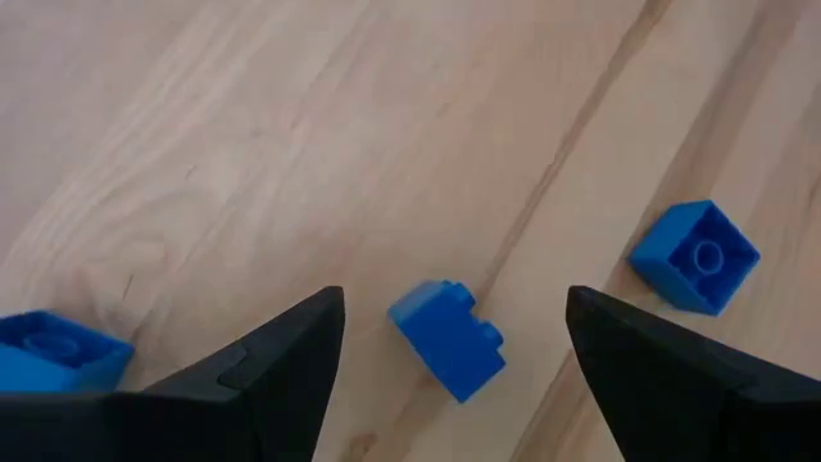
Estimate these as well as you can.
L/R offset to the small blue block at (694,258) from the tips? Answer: Right 9.5 centimeters
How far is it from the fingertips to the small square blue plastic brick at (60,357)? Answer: Approx. 10.9 centimeters
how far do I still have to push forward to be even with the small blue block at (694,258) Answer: Approx. 4.7 centimeters
